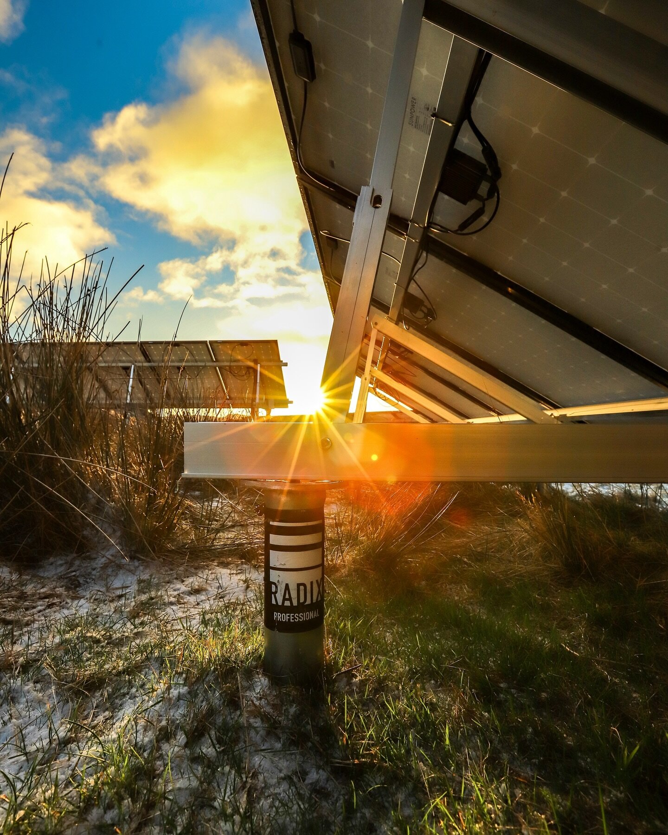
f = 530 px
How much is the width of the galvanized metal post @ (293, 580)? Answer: Probably around 7.5 cm.
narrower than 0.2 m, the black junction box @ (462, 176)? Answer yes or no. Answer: yes
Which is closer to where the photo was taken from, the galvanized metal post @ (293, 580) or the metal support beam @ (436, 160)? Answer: The nearer one is the galvanized metal post.
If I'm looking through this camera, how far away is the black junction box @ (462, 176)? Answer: 106.7 cm, roughly.
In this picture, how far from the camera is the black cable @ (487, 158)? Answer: About 101.1 cm from the camera.
